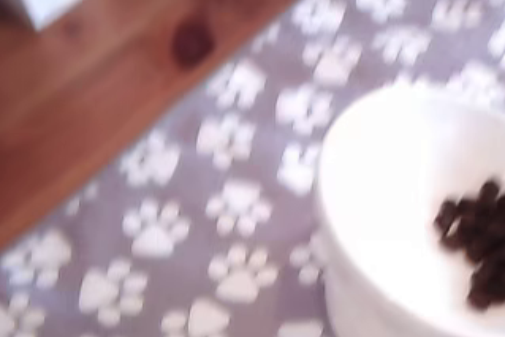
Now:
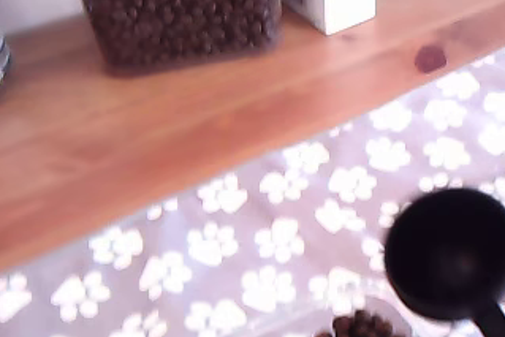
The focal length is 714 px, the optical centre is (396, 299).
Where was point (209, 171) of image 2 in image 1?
out of view
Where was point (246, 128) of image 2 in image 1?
out of view
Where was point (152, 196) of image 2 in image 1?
out of view
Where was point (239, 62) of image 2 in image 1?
out of view
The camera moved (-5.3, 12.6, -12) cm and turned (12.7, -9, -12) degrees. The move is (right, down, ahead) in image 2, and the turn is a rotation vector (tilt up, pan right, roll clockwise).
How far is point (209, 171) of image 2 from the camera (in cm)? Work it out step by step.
Same point in image 1: out of view, so can't triangulate
Estimated depth: about 47.0 cm
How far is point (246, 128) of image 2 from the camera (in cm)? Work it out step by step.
Same point in image 1: out of view, so can't triangulate
Estimated depth: about 50.0 cm
